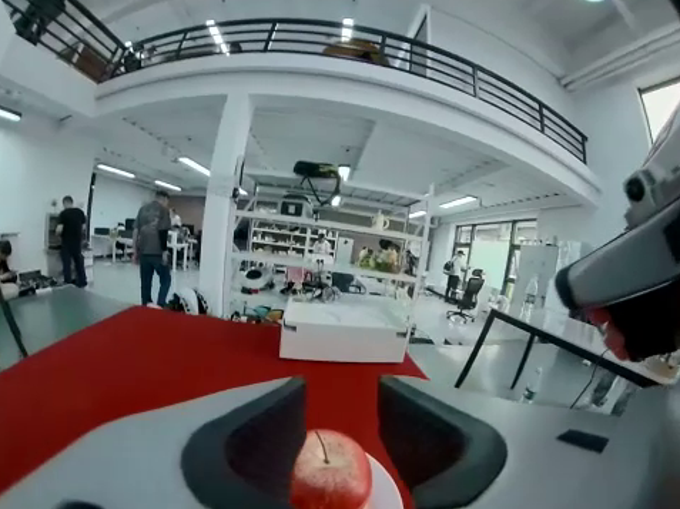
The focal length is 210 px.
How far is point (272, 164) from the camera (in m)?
4.451
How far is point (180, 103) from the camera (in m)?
1.734
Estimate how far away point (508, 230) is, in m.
4.551
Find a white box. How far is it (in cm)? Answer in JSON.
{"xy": [344, 334], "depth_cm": 39.4}
